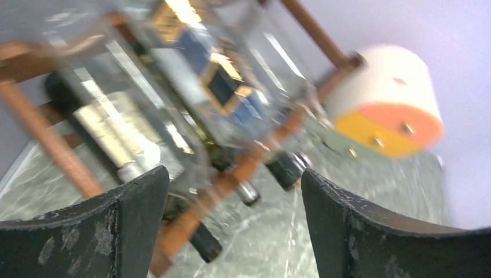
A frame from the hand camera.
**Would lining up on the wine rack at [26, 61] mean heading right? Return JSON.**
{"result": false}

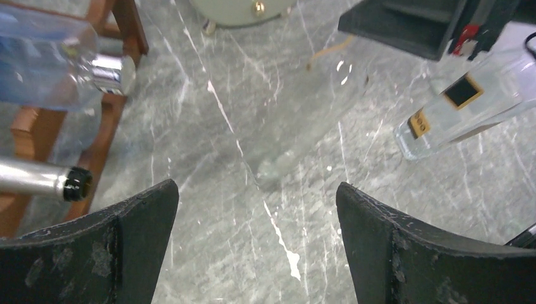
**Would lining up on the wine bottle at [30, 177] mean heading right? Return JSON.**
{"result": false}

